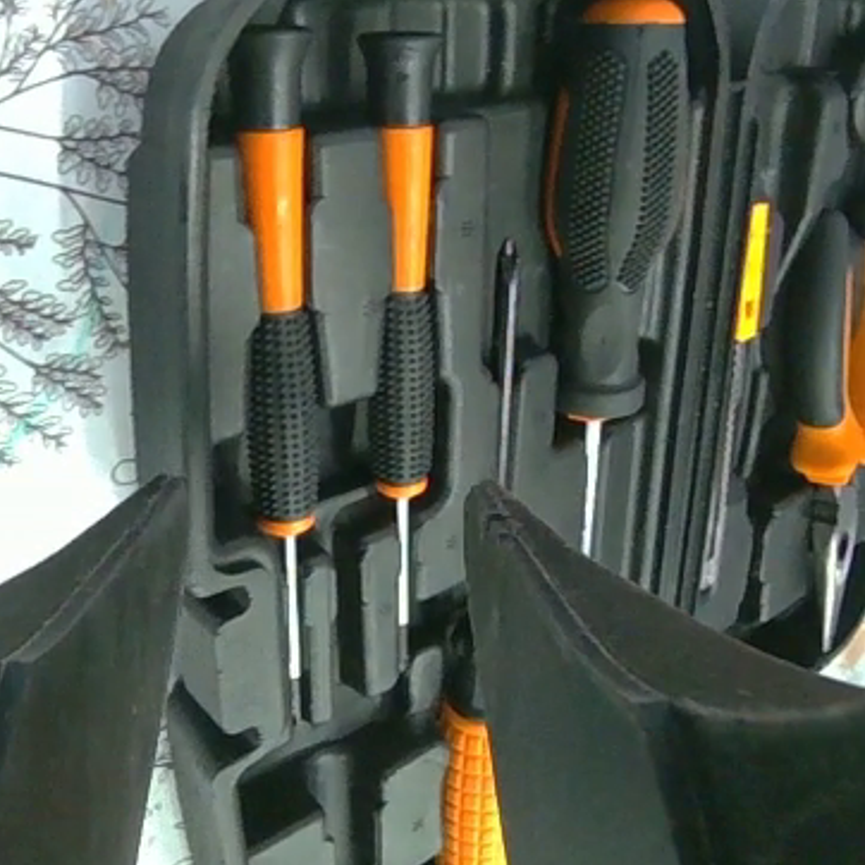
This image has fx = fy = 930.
Prompt: To slide the tool case @ x=835, y=63 away from the centre of the photo, which side of it should you push on, right or left?
Response: left

Prompt: Is it false that the tool case @ x=835, y=63 sits right of the photo's centre?
Response: no

